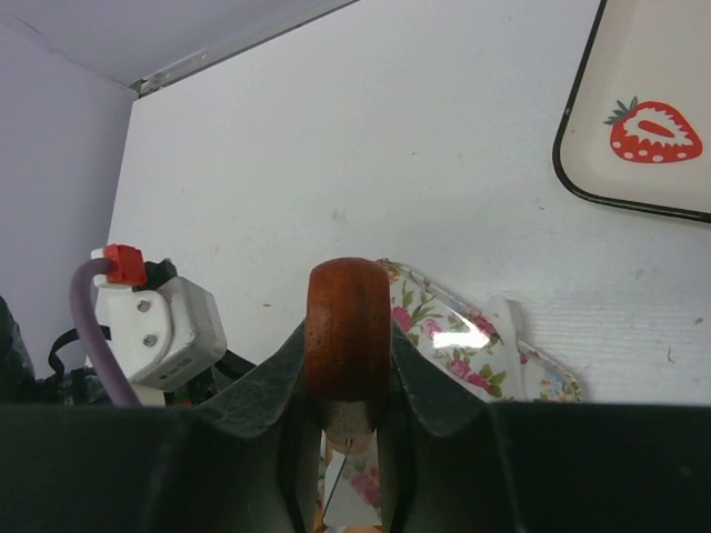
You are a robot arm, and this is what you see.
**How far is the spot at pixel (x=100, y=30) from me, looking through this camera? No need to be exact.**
Roughly 73 centimeters from the viewpoint.

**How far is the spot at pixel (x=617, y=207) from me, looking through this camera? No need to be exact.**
Roughly 34 centimeters from the viewpoint.

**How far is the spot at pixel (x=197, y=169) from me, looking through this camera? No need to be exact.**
Roughly 68 centimeters from the viewpoint.

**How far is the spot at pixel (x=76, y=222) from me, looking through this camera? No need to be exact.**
Roughly 80 centimeters from the viewpoint.

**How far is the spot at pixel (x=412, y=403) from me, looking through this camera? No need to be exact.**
Roughly 8 centimeters from the viewpoint.

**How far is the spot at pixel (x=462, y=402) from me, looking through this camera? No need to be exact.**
Roughly 8 centimeters from the viewpoint.

